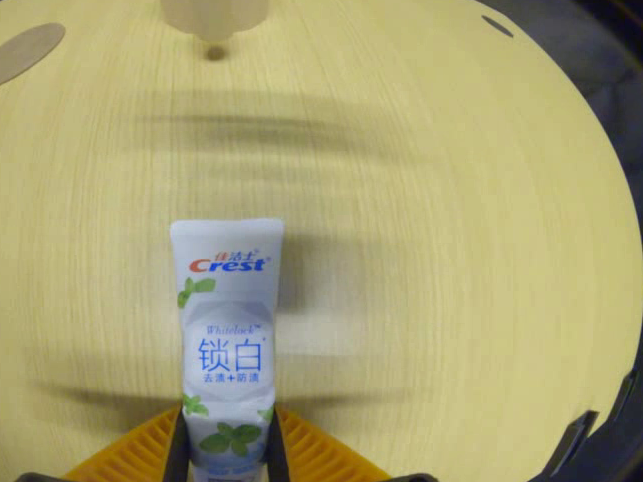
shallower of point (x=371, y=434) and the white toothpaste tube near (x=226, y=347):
the white toothpaste tube near (x=226, y=347)
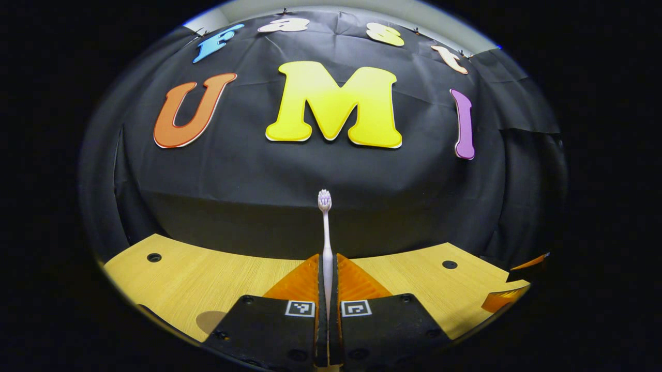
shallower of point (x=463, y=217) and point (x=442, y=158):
point (x=442, y=158)
